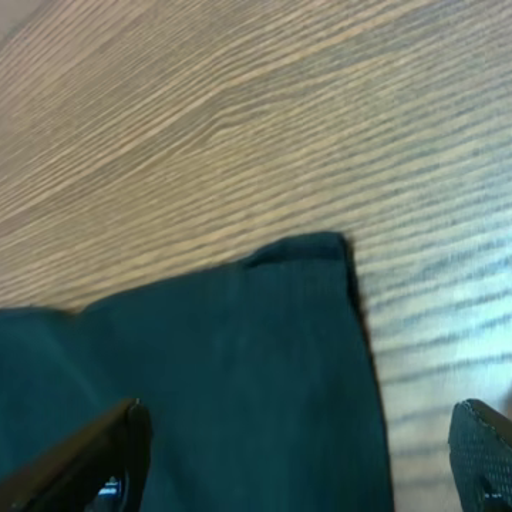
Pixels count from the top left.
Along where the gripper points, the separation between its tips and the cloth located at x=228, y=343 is 79 millimeters.
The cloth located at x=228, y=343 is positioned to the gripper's left.
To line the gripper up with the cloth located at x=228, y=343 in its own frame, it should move 28 millimeters left and 36 millimeters down.
